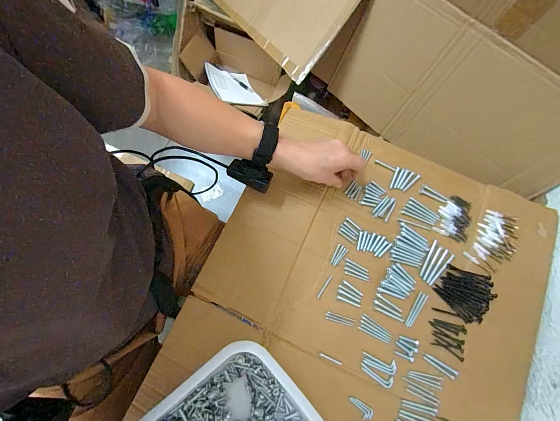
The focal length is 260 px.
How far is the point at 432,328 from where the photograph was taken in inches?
16.51

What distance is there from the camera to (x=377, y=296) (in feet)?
1.40

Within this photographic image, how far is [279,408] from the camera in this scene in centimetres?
38.4

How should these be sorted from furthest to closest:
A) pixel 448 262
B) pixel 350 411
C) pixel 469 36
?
pixel 469 36 > pixel 448 262 > pixel 350 411

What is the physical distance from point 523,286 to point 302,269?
0.38 meters

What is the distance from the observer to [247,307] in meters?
0.42

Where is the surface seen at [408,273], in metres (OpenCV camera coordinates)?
(0.214, 0.104, 0.435)

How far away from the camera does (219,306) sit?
42.5 centimetres

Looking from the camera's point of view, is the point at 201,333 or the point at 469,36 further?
the point at 469,36

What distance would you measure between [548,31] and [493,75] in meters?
0.09

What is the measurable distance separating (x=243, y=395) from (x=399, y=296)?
0.28 meters

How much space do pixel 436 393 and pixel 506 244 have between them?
272 millimetres

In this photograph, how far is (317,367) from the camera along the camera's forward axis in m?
0.40

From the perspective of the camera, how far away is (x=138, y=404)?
0.39 metres

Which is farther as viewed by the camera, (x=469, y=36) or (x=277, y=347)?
(x=469, y=36)

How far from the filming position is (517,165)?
537mm

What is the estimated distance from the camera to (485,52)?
0.49 m

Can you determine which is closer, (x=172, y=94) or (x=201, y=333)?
(x=172, y=94)

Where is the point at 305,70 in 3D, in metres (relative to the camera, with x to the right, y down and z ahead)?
(0.061, -0.334, 0.627)

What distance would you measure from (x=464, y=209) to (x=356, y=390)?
0.35 metres

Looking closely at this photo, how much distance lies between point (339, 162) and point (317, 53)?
0.37 metres

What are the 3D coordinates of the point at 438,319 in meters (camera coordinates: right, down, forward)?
(0.256, 0.176, 0.422)

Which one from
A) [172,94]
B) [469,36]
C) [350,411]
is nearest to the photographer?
[172,94]
